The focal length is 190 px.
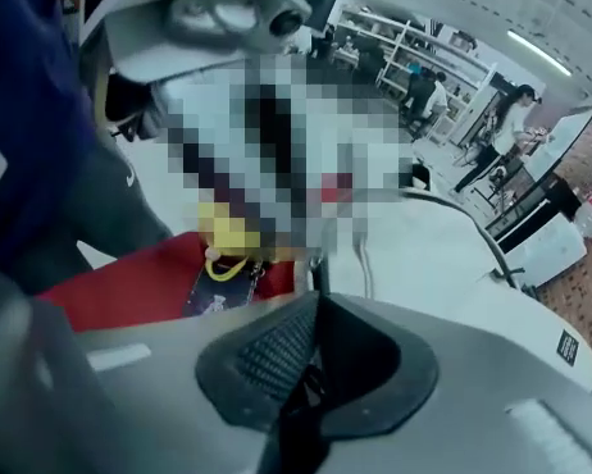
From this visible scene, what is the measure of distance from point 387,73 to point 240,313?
478.4cm

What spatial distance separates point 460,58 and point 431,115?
1.666 m

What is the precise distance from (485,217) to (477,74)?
9.282 feet

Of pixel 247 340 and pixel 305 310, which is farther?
pixel 305 310

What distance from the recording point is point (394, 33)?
2.327 meters

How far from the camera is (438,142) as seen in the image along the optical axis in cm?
288.9

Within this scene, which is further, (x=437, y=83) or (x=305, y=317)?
(x=437, y=83)

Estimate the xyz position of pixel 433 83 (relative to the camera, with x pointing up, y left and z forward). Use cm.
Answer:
(207.8, -189.0, 172.2)

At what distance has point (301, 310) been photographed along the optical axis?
80 millimetres

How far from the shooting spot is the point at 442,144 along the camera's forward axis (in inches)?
113.48

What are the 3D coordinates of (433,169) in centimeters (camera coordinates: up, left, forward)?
(85.0, -184.6, 208.2)

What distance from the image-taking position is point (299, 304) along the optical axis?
8.3cm

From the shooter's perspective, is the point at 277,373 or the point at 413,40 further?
the point at 413,40

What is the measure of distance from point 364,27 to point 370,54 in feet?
5.048

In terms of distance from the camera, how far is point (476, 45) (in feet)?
4.621

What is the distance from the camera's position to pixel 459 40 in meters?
1.509

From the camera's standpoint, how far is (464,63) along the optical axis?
5.929ft

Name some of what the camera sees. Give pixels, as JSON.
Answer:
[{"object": "yellow charm", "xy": [224, 242]}]
